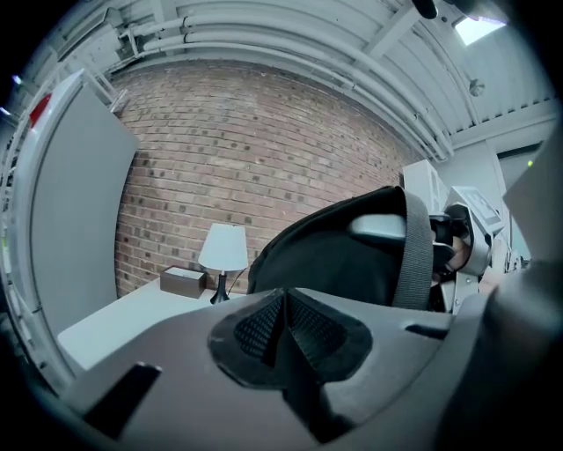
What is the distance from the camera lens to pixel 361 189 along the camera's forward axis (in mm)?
904

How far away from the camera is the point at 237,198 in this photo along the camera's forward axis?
2.253 ft

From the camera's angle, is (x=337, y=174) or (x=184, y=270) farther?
(x=337, y=174)

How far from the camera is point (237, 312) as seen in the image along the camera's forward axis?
6.8 centimetres

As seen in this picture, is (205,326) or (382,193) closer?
(205,326)

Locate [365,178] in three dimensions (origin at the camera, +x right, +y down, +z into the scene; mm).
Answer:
(655, -362, 921)

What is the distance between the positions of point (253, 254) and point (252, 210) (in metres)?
0.24

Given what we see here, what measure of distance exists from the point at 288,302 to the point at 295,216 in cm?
67.7

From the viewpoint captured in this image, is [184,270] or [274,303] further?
[184,270]

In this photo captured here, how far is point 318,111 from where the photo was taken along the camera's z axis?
2.768 ft

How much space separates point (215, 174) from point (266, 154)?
12.24 inches

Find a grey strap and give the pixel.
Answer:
[418,260]

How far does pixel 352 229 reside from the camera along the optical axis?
5.04 inches

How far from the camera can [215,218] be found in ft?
2.15

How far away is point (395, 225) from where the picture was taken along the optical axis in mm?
102

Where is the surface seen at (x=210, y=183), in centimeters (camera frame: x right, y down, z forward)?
(-38.8, -21.9, 65.3)

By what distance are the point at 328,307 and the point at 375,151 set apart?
55.35 inches

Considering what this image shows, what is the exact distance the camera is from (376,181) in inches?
37.52
